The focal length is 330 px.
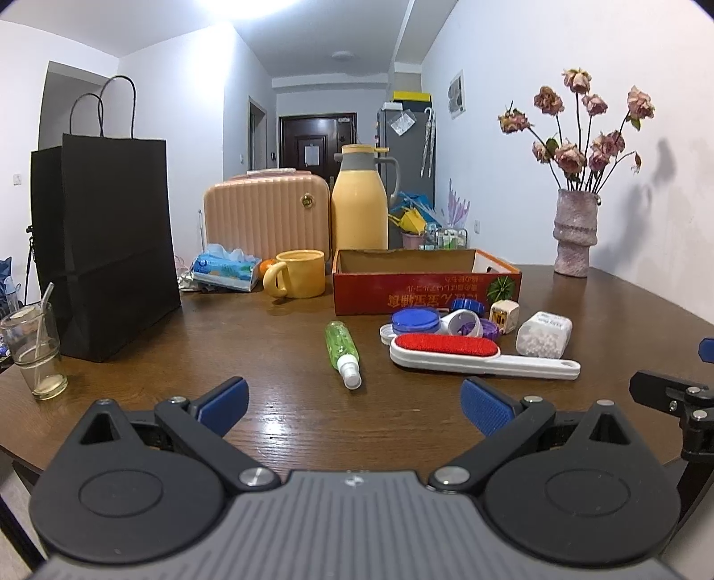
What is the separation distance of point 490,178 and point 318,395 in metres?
1.92

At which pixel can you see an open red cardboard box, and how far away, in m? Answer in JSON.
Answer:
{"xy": [426, 285], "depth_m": 0.530}

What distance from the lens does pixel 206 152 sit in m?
2.58

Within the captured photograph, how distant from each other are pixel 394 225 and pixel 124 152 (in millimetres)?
3027

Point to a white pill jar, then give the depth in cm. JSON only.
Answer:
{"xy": [541, 334], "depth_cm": 37.5}

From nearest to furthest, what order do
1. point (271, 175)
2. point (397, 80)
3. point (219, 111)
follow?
point (271, 175), point (219, 111), point (397, 80)

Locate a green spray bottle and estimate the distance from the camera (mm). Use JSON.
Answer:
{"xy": [342, 348], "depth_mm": 376}

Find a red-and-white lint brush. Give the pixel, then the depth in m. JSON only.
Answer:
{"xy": [469, 354], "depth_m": 0.355}

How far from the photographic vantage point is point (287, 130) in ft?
14.78

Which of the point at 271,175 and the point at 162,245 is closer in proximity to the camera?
the point at 162,245

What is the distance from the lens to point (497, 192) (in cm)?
175.3

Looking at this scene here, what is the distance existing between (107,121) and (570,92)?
3.85m

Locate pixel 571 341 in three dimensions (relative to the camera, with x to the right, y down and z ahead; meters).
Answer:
(0.324, 0.065, 0.422)

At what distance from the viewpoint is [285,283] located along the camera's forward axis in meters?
0.63

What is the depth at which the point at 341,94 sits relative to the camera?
14.031 ft

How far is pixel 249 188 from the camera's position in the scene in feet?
2.34

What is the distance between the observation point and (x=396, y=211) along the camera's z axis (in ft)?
10.15

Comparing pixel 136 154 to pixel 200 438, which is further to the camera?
pixel 136 154

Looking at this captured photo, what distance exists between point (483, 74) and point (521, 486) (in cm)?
228.8

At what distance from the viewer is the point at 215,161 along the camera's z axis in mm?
2612

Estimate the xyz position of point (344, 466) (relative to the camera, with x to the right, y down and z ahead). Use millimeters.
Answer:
(-9, 132, 239)
